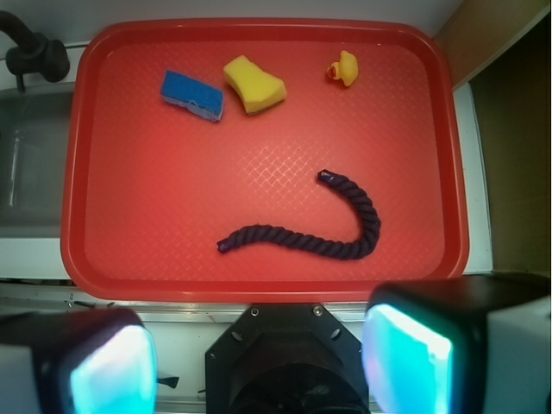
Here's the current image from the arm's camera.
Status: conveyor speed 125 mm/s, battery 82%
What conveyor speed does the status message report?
125 mm/s
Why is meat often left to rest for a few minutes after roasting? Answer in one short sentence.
Resting helps the meat keep its juices when it is cut.
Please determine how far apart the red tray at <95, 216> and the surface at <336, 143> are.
26.2 centimetres.
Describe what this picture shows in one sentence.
A red tray beside a small sink holds a blue block, a yellow sponge-like piece, a small yellow toy duck and a dark twisted rope, with gripper parts at the bottom edge.
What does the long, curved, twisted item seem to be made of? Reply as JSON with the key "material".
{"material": "braided fabric or cord"}
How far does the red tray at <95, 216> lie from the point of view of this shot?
28.8 centimetres.
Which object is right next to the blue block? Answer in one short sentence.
The yellow sponge-like piece is next to the blue block.
